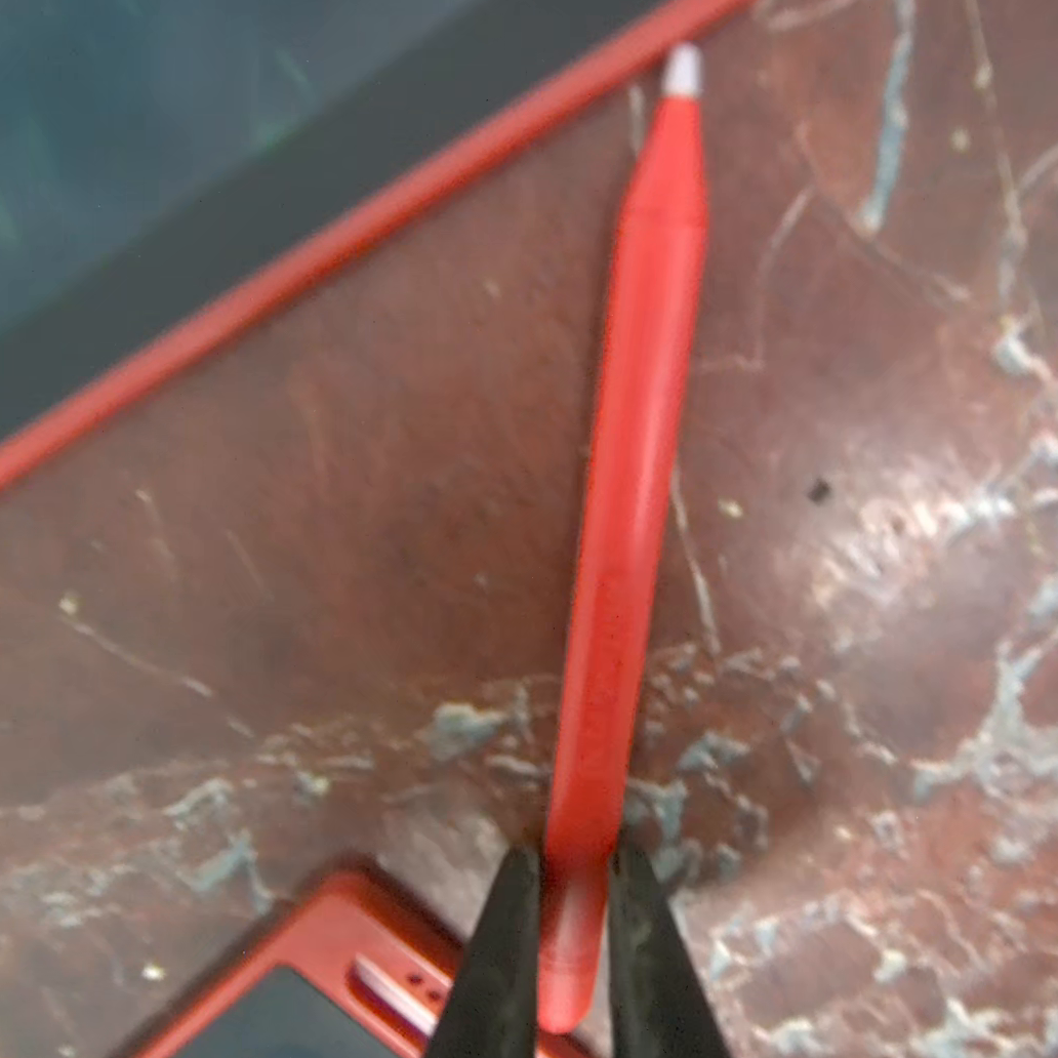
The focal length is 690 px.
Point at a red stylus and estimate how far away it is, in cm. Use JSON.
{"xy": [664, 214], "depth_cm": 7.0}
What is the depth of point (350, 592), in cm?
8.7
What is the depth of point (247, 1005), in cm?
10.2
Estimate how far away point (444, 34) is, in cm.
6.8
